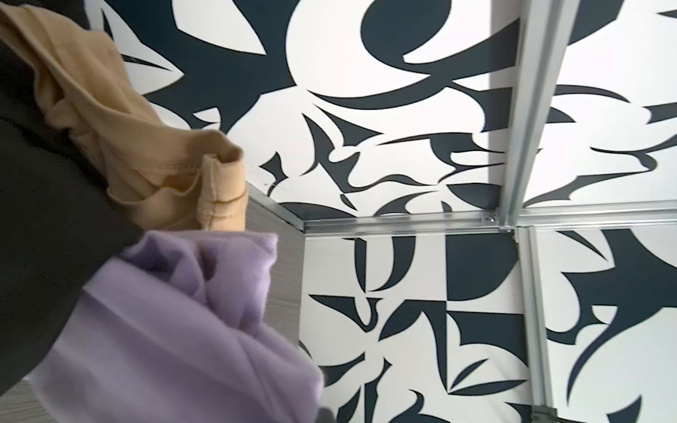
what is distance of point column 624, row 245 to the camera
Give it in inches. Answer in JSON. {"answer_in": 29.0}
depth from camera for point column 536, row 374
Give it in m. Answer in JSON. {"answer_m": 0.700}
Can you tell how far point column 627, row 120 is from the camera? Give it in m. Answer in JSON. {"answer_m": 0.477}
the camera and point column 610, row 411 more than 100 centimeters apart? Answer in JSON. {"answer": false}
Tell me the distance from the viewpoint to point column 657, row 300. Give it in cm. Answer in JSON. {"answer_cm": 70.1}
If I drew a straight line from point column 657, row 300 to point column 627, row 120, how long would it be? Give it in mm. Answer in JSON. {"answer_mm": 384}
